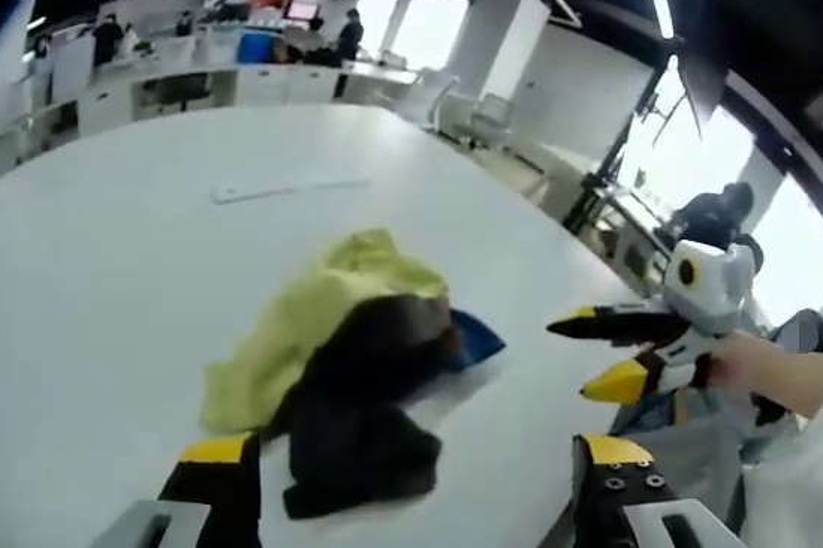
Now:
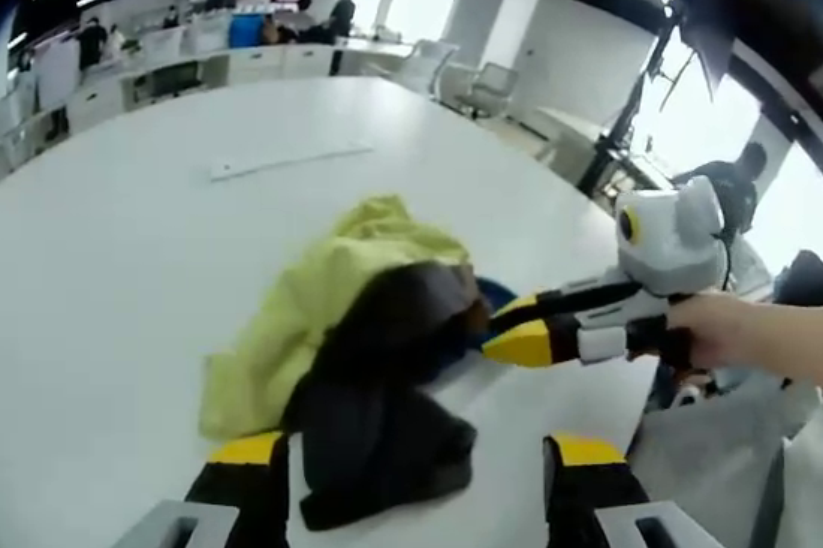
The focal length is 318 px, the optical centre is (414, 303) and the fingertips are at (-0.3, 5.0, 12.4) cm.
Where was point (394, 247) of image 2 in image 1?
[378, 280]
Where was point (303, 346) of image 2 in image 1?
[294, 360]
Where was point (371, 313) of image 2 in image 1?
[354, 336]
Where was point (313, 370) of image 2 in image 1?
[302, 381]
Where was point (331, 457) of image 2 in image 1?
[314, 455]
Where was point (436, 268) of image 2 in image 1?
[414, 300]
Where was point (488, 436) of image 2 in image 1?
[453, 448]
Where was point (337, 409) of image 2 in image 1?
[321, 416]
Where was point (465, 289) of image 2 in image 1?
[439, 319]
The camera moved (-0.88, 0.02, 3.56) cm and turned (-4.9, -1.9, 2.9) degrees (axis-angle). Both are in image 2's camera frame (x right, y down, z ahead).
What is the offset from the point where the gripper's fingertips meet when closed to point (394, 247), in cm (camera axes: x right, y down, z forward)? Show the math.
Match in image 1: (378, 280)
Lens distortion: small
Corrected for the turn = (378, 280) rotated by (4.9, 1.9, -2.9) degrees = (387, 254)
Disparity in x = 387 - 394 = -7 px, too small to triangulate
Depth ≈ 26.7 cm
Right of the camera = (x - centre x) · depth / focal length = (394 - 414) · 26.7 / 318 = -1.7 cm
Down from the camera = (y - centre y) · depth / focal length = (247 - 303) · 26.7 / 318 = -4.7 cm
From the fingertips = (right, down, depth) - fingertips = (-1.7, -4.7, 26.7) - (-0.3, 5.0, 12.4) = (-1.4, -9.7, 14.3) cm
Would closing now pinch that exact spot? no
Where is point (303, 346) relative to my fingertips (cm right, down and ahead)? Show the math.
Match in image 1: (294, 360)
Lens distortion: small
Corrected for the turn = (294, 360) rotated by (4.9, 1.9, -2.9) degrees = (310, 337)
Disparity in y = 337 - 346 = -9 px, too small to triangulate
Depth ≈ 20.3 cm
Right of the camera ≈ -7.5 cm
Down from the camera ≈ 2.9 cm
From the fingertips = (right, down, depth) - fingertips = (-7.5, 2.9, 20.3) - (-0.3, 5.0, 12.4) = (-7.2, -2.1, 7.9) cm
Would closing now pinch that exact spot? no
